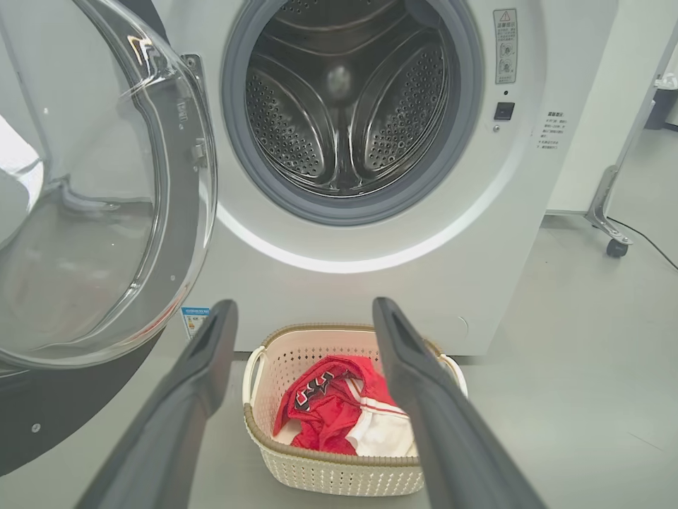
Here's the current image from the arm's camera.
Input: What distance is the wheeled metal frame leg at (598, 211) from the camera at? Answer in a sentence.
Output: The depth of the wheeled metal frame leg at (598, 211) is 1.259 m.
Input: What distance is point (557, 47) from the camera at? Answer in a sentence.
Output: The depth of point (557, 47) is 0.432 m.
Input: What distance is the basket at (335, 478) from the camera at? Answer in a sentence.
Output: The depth of the basket at (335, 478) is 0.450 m.
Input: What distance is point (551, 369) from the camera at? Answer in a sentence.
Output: The depth of point (551, 369) is 0.803 m.
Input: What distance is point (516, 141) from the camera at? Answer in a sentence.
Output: The depth of point (516, 141) is 0.496 m.
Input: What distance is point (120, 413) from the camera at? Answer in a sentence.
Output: The depth of point (120, 413) is 0.486 m.
